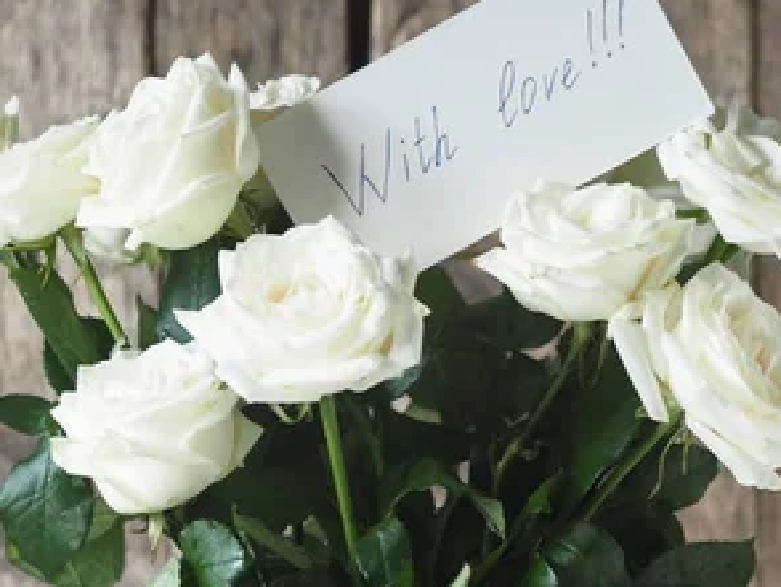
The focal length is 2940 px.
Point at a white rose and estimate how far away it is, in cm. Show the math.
Position in the image: (309, 317)
Edge pixels: (181, 325), (423, 306)
Size in the image = √((423 − 181)² + (325 − 306)²) = 243 px
Physical size ≈ 8.5 cm
Depth = focal length × physical size ÷ size in the image = 2940 × 8.5 ÷ 243 = 102.8 cm
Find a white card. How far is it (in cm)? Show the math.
Position in the image: (492, 110)
Edge pixels: (285, 205), (668, 25)
Size in the image = √((668 − 285)² + (205 − 25)²) = 423 px
Physical size ≈ 16.0 cm
Depth = focal length × physical size ÷ size in the image = 2940 × 16.0 ÷ 423 = 111.2 cm
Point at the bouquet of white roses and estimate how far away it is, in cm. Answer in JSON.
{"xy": [391, 479], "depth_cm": 109.5}
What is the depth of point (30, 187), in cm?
106.3
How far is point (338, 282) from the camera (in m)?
1.028
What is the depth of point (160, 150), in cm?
104.5
